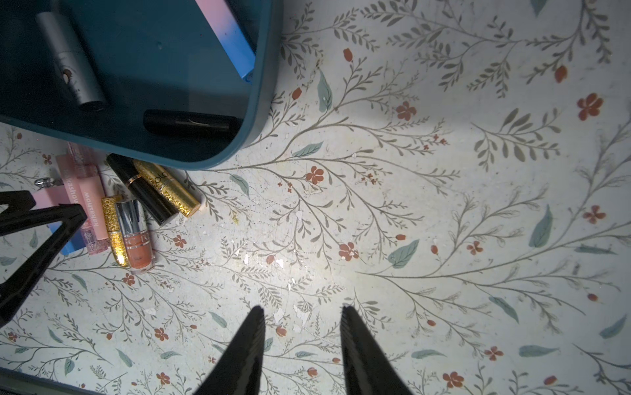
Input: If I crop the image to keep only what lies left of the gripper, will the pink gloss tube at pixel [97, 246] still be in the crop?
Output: Yes
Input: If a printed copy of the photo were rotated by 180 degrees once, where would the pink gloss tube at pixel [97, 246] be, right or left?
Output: Right
